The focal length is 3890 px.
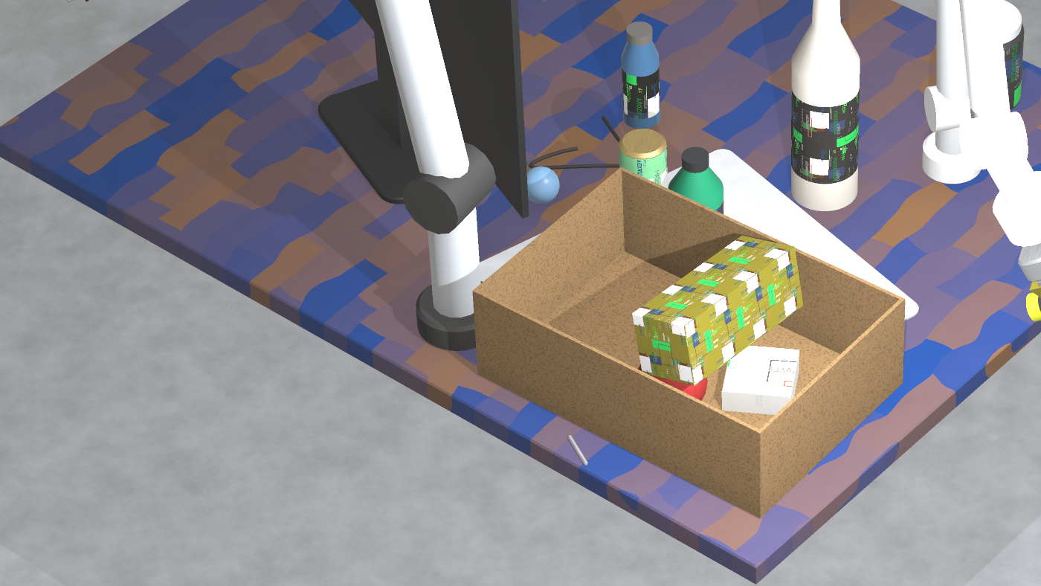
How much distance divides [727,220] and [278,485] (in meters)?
1.40

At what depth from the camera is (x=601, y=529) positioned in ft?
17.60

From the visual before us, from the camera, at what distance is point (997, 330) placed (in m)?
4.25

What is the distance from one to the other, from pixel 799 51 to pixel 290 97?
663 millimetres

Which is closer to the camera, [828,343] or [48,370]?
[828,343]

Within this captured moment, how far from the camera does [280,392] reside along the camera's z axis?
560.6cm

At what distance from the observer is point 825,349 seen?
13.884ft

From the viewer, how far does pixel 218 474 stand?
5479mm

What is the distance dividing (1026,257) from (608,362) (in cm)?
45.7

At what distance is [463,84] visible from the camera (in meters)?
4.32

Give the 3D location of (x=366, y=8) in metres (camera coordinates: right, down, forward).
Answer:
(-0.181, -0.334, 4.559)

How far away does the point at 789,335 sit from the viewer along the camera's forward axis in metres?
4.25

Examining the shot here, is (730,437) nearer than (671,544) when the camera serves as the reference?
Yes

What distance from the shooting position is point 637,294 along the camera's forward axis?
431.5 centimetres

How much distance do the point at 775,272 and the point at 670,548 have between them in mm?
1263

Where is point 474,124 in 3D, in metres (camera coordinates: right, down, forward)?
(-0.052, -0.188, 4.336)

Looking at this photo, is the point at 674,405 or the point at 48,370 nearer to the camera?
the point at 674,405
